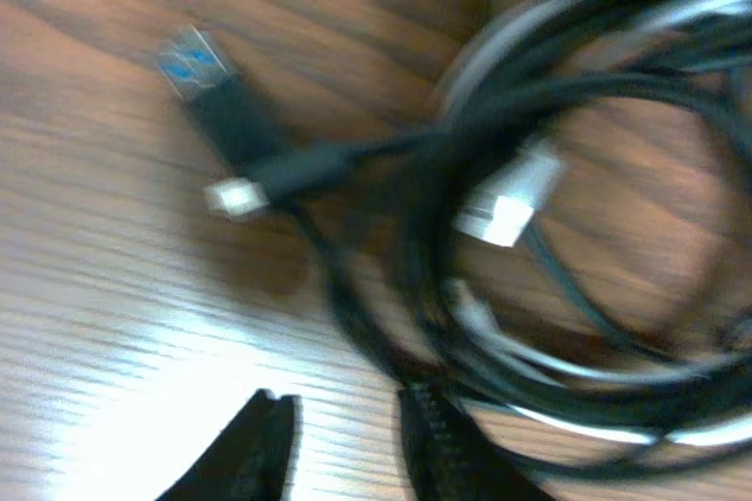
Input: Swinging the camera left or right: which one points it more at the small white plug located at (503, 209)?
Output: right
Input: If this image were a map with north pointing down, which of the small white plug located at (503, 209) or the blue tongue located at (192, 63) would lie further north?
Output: the small white plug
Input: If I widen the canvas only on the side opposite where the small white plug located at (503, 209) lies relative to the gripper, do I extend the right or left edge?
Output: left
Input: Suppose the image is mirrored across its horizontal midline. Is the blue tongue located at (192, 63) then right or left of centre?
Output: left
